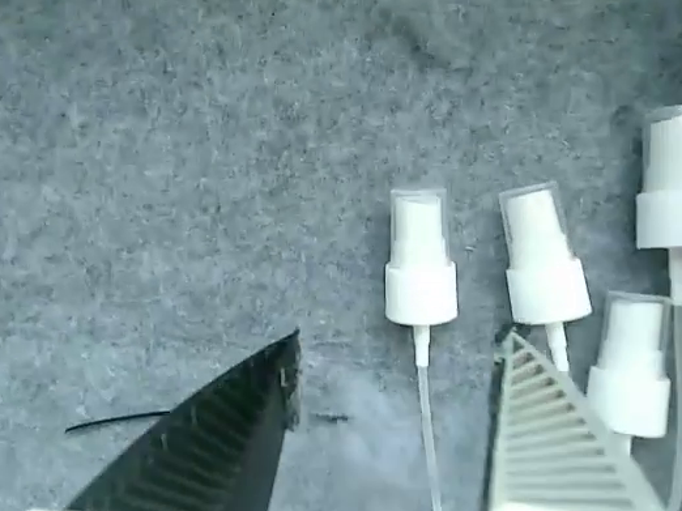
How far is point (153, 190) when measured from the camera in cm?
21.0

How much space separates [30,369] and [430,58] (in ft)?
0.603

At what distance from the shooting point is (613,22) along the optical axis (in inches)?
7.54

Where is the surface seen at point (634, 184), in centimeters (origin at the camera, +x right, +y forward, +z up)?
(9.3, 19.3, 2.2)

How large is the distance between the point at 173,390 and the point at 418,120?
12.9 centimetres

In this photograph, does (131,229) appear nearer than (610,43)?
No

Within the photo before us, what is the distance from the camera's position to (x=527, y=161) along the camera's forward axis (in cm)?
19.6

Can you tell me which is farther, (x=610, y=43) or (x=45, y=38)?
(x=45, y=38)

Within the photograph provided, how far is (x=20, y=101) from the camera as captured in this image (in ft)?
0.704

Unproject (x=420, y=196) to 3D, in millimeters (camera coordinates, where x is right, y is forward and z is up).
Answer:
(24, 183, 18)

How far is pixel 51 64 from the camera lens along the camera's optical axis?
21.3cm

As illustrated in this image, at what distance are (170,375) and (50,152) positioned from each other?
93mm

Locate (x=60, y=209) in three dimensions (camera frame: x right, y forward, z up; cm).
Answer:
(-10.3, 21.5, 1.7)

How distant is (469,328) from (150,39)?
150 millimetres

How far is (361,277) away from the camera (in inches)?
8.01

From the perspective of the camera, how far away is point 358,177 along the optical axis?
0.202 metres

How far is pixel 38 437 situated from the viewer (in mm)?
220

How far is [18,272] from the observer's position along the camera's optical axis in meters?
0.217
